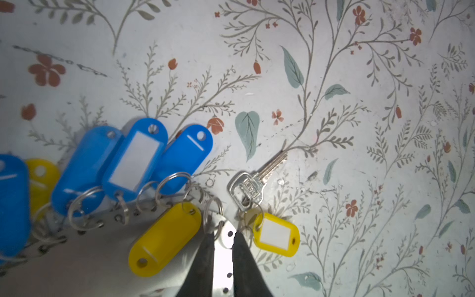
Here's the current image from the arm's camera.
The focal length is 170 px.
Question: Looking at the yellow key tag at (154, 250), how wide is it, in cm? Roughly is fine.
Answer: 2cm.

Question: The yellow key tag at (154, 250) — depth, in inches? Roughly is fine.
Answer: 4in.

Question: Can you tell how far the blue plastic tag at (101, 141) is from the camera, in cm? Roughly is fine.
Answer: 9cm.

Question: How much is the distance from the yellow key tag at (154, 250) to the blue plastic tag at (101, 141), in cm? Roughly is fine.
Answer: 7cm.

